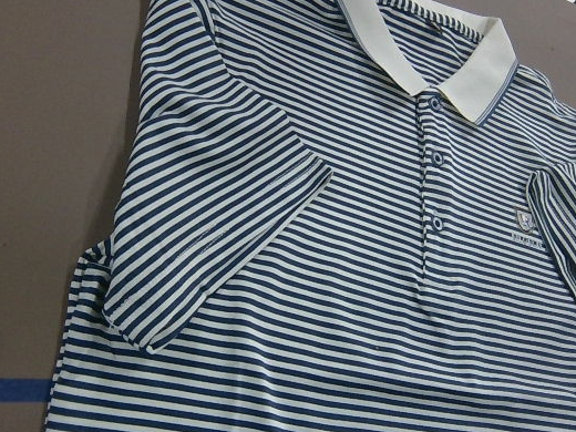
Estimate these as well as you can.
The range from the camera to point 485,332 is 35.4 centimetres.
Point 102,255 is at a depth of 25.8 centimetres.
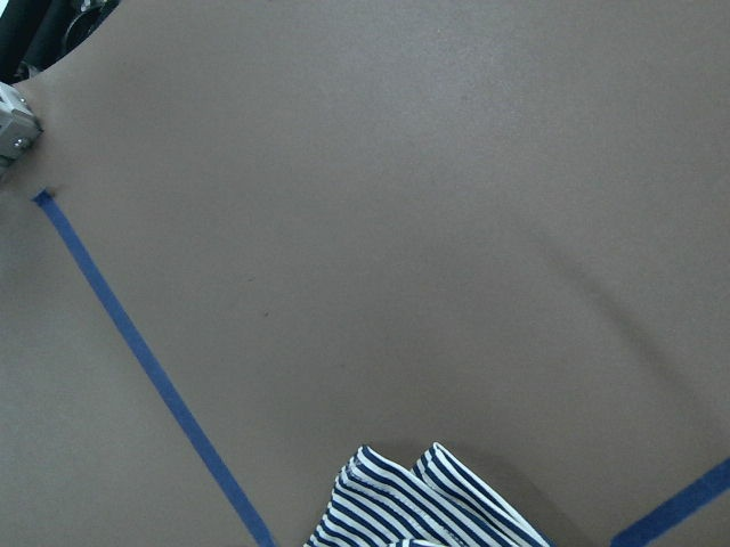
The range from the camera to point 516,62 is 25.6 centimetres.
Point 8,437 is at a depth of 32.3 centimetres.
